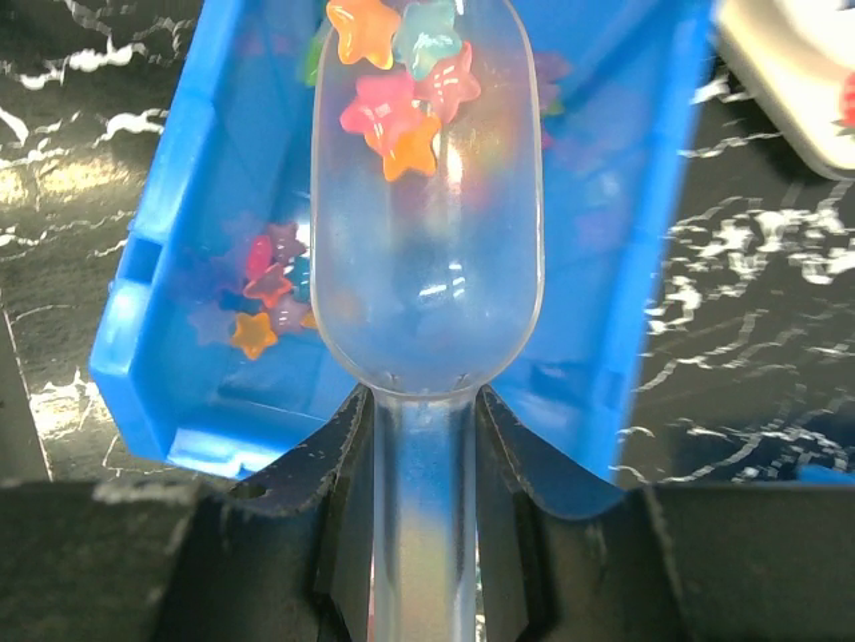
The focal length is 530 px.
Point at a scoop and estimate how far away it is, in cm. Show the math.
Position in the image: (429, 193)
Edge pixels: (317, 321), (535, 321)
Size in pixels = 535 - 317 = 218 px
True size ≈ 5.2 cm
Depth = focal length × true size / size in pixels = 530 × 5.2 / 218 = 12.6 cm
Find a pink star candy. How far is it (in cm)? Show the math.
Position in the image: (449, 86)
Edge pixels: (437, 63), (470, 100)
Size in pixels = √((470 - 437)² + (100 - 63)²) = 50 px
True size ≈ 1.2 cm
Depth = focal length × true size / size in pixels = 530 × 1.2 / 50 = 12.7 cm
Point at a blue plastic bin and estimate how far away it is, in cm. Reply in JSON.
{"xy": [197, 407], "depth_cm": 21.0}
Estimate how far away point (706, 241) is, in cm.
34.6
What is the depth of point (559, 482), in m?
0.08
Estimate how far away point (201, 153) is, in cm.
15.1
